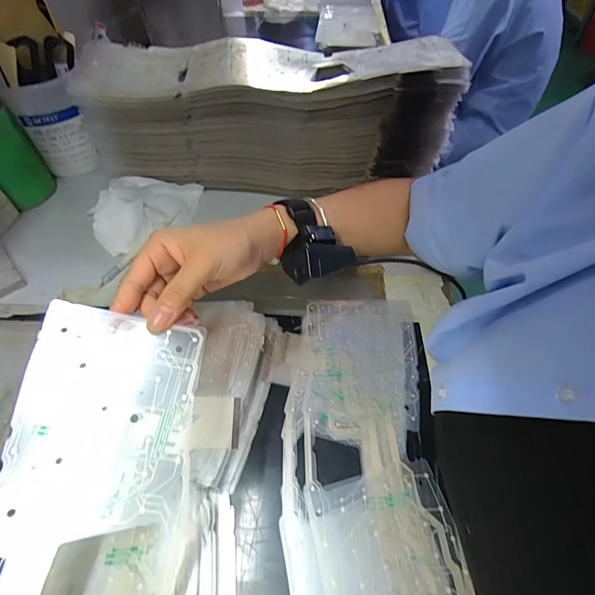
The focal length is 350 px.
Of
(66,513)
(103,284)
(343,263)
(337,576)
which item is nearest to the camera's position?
(66,513)

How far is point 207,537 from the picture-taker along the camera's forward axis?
0.25m

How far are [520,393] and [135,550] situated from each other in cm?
25.5

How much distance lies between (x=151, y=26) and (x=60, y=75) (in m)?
0.41

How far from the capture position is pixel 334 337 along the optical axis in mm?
359

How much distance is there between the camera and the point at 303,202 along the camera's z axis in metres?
0.33

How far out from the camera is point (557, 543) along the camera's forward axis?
19.8 cm

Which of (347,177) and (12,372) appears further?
(347,177)

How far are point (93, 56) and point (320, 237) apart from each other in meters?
0.37

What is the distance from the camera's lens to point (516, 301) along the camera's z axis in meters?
0.21

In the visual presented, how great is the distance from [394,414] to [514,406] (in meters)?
0.12

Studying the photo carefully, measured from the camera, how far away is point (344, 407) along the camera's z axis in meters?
0.32

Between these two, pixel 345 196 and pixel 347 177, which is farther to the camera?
pixel 347 177

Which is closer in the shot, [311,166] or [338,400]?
[338,400]

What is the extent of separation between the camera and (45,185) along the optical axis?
1.676ft

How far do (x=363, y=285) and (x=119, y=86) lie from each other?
14.44 inches

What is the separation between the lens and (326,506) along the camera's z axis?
0.28 m

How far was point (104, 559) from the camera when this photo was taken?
236mm

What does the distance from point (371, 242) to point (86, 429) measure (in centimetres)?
28.9

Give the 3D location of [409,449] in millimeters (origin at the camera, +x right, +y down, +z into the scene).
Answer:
(92, 123, 298)

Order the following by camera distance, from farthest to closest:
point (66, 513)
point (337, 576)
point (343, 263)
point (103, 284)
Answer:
point (103, 284) → point (343, 263) → point (337, 576) → point (66, 513)

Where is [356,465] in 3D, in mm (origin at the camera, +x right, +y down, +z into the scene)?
(48, 132, 292)

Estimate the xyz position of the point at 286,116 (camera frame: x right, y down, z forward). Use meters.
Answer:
(-0.013, -0.215, 0.400)
